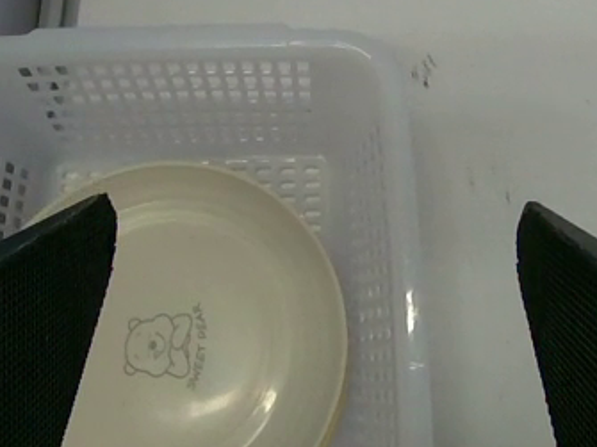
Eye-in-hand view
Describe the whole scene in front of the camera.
A white plastic basket with small holes in its sides sits on a pale, slightly marked surface. Inside it is a round cream-coloured dish with a bear drawing and lettering on it. Dark gripper fingers reach in from the left and right edges.
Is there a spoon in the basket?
No, there isn't.
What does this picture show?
It shows a cream dish printed with a cartoon bear, lying in a white perforated basket between two dark gripper fingers.
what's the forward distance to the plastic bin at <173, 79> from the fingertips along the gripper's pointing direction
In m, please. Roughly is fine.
Measured along the approach axis, the fingertips are short of the plastic bin at <173, 79> by 0.19 m.
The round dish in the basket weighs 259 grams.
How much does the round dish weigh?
The round dish weighs 259 grams.
